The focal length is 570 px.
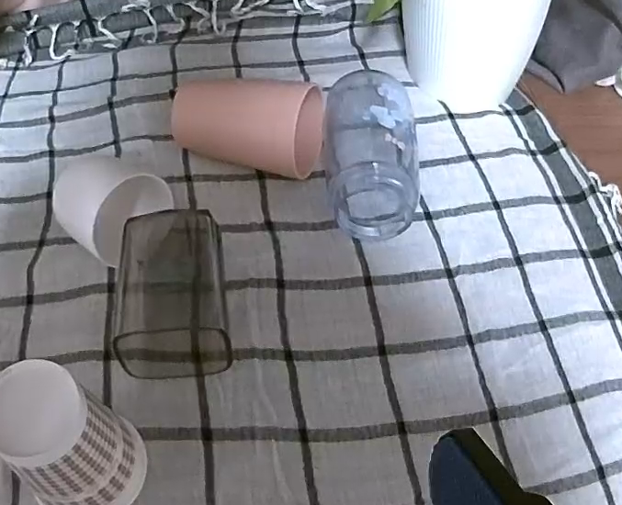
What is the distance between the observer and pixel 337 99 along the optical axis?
0.414 m

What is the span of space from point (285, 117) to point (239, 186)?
0.075 m

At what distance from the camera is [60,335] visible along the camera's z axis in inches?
13.76

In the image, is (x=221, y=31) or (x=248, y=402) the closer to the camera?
(x=248, y=402)

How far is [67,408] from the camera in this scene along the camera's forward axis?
0.228 metres

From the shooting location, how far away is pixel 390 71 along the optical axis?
540 mm

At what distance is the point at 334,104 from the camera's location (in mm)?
413

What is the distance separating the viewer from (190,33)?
0.563 metres

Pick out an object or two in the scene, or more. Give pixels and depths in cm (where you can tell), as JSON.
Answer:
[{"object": "white plant pot", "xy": [472, 28], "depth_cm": 43.1}, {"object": "pink cup", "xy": [252, 125], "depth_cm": 40.0}, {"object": "clear bluish cup", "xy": [371, 157]}, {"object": "checked cloth", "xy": [376, 377], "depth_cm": 34.2}, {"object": "checked paper cup", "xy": [68, 455], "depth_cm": 22.2}, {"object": "dark clear cup", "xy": [171, 292]}]

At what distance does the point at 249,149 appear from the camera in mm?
410

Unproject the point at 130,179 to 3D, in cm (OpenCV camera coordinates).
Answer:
(-11.4, -4.7, 34.6)

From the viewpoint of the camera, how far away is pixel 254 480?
0.980ft

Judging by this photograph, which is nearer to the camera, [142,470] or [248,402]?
[142,470]

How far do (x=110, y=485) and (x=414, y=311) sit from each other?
0.717ft

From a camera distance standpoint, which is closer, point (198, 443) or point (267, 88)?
point (198, 443)

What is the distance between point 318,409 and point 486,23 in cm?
32.7

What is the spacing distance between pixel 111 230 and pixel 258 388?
13.8 centimetres

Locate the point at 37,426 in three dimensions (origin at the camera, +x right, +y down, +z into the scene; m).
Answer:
(-0.120, 0.078, 0.222)
